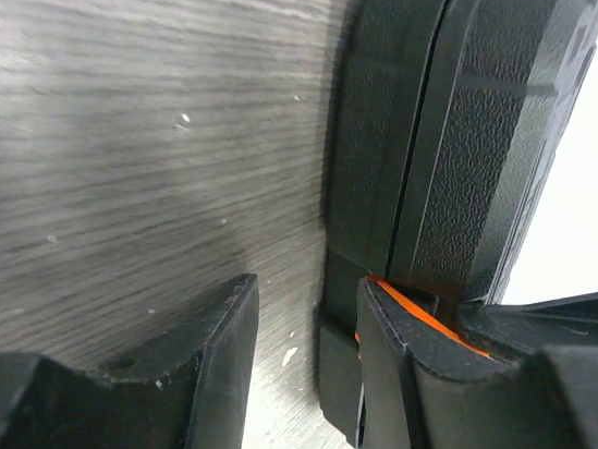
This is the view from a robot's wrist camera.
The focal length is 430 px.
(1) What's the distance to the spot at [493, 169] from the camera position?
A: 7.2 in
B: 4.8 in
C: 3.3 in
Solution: B: 4.8 in
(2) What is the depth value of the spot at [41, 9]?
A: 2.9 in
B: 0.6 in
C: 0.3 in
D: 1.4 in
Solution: A: 2.9 in
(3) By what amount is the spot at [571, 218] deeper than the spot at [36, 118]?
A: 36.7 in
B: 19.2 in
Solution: B: 19.2 in
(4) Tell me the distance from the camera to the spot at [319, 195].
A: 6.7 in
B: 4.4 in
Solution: A: 6.7 in
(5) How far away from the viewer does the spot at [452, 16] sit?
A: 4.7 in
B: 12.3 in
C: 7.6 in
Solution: A: 4.7 in
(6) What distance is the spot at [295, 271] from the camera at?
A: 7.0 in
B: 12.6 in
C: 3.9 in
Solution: A: 7.0 in
